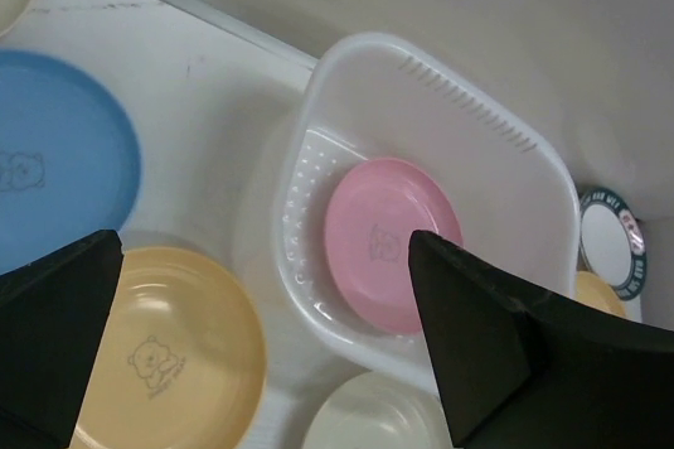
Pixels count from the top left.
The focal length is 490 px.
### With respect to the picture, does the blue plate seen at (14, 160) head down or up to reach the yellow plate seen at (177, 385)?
down

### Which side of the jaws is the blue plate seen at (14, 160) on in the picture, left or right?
left

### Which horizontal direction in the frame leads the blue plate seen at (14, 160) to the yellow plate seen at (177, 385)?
right

